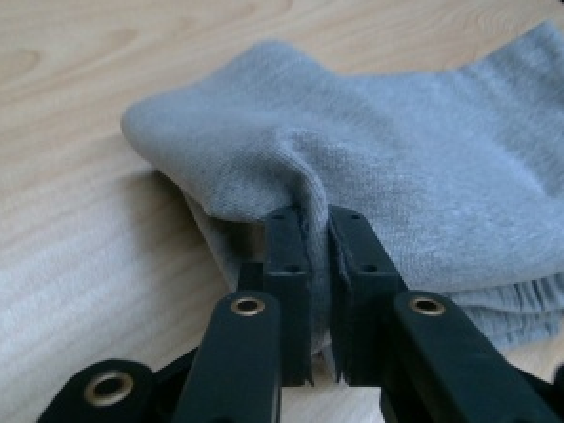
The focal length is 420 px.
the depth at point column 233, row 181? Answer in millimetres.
About 107 mm from the camera.
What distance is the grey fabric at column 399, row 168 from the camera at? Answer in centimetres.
The camera is 13.0 cm from the grey fabric at column 399, row 168.
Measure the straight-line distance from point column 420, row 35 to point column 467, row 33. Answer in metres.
roughly 0.058 m
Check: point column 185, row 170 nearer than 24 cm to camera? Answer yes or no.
Yes.
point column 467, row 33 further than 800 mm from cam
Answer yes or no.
No.
